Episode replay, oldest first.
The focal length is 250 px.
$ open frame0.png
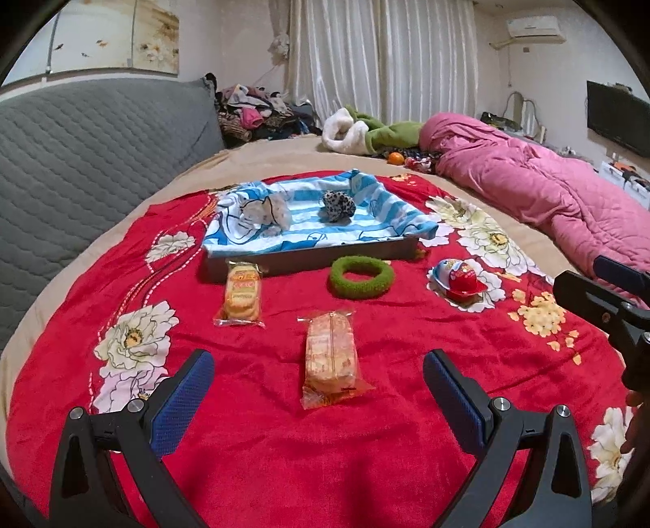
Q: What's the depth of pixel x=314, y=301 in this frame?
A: Approx. 285 millimetres
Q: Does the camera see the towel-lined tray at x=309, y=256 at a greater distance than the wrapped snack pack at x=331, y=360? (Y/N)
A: Y
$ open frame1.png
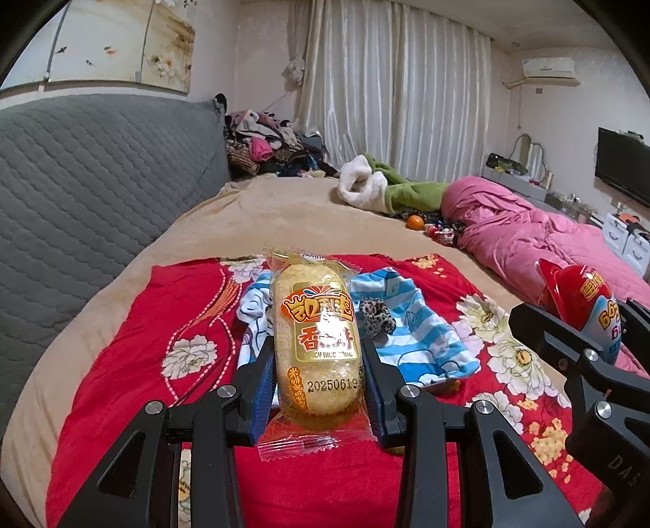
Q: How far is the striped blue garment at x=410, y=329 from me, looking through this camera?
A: Approx. 429 millimetres
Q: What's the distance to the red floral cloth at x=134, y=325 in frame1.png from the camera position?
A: Approx. 368 millimetres
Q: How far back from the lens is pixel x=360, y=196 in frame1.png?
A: Approx. 1044 millimetres
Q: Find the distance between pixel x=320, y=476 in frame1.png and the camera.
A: Approx. 220 millimetres
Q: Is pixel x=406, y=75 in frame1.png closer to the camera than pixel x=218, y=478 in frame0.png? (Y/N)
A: N
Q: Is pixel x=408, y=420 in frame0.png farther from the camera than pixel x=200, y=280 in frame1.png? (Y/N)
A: N
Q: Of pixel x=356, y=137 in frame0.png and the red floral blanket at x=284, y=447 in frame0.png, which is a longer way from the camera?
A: Pixel x=356, y=137 in frame0.png
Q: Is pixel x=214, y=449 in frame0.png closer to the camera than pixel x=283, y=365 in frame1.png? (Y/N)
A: N
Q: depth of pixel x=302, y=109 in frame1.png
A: Approx. 2148 millimetres
